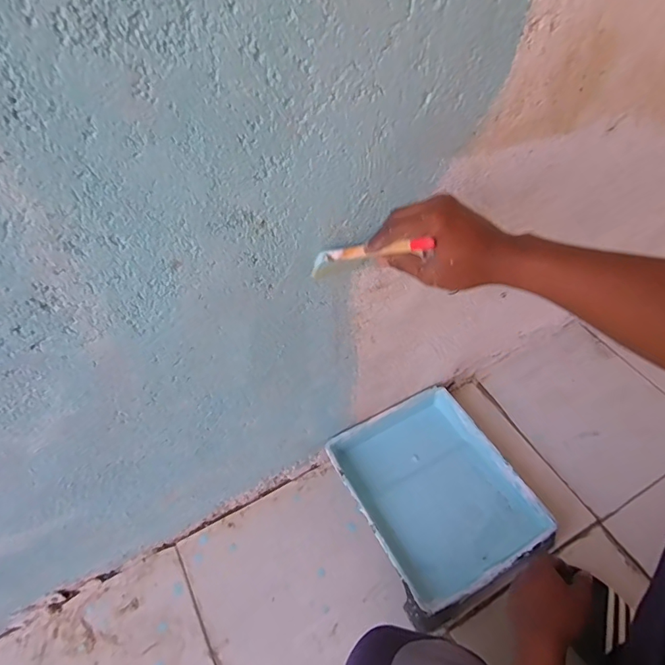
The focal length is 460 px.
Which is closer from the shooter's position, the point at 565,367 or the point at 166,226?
the point at 166,226

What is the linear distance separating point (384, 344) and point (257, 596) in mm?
489

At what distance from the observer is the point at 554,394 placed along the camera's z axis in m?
1.03

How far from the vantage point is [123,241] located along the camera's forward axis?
0.43 meters

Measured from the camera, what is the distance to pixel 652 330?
1.292ft

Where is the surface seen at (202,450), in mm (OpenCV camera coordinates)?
(-205, 186, 732)

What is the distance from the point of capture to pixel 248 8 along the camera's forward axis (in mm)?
350

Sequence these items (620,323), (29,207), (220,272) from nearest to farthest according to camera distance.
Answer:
(29,207), (620,323), (220,272)

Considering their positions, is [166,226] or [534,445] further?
[534,445]

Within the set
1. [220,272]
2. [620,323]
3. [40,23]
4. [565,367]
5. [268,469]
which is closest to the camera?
[40,23]

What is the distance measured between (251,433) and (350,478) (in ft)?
0.85

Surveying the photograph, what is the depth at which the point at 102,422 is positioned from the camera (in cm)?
57.3

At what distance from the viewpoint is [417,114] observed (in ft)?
1.62

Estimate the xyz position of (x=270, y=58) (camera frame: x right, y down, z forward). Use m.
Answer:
(-0.051, -0.226, 0.383)

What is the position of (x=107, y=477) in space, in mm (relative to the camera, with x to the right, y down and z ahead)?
(-317, 205, 654)

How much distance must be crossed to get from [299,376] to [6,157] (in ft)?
1.54

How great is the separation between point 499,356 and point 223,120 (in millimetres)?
875

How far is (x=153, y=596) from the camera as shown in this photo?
0.81 m

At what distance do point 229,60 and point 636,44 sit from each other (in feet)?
1.80

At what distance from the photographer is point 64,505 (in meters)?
0.65

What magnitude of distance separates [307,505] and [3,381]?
1.962ft

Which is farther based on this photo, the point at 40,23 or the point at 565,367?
the point at 565,367

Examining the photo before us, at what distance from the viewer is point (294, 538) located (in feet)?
2.84
